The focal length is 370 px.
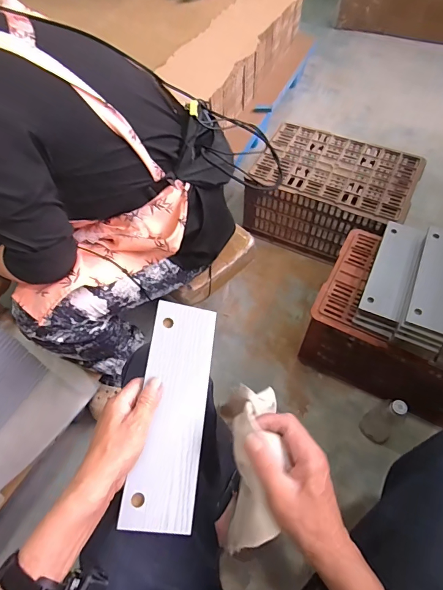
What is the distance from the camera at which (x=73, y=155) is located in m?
0.567

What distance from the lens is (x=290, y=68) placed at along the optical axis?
1502mm

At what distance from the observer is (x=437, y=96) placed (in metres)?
1.592

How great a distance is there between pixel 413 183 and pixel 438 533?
2.862 feet

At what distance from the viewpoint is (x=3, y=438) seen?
77.7 centimetres

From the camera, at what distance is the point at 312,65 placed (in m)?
1.708

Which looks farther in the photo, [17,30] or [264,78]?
[264,78]

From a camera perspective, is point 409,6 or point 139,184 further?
point 409,6

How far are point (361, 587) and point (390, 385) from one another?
725 millimetres

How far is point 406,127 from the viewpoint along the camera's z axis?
4.904 feet

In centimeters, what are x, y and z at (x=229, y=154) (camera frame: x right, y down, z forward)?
(1.6, -27.9, 74.4)

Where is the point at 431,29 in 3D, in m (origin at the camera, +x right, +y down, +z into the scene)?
(0.918, -1.162, 1.663)

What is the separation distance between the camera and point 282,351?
1.041 meters

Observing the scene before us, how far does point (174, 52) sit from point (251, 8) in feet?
1.018

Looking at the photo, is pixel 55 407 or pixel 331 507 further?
pixel 55 407

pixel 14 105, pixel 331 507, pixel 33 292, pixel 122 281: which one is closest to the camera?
pixel 331 507

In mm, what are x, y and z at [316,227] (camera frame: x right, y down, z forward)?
(280, -198, 1111)

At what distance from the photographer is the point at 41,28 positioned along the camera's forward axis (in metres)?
0.545

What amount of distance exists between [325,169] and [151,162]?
24.64 inches

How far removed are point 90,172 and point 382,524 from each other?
2.095 ft

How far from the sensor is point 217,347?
1051 millimetres

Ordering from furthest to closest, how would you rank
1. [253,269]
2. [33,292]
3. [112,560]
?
[253,269] → [33,292] → [112,560]

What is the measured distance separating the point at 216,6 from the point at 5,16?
695mm
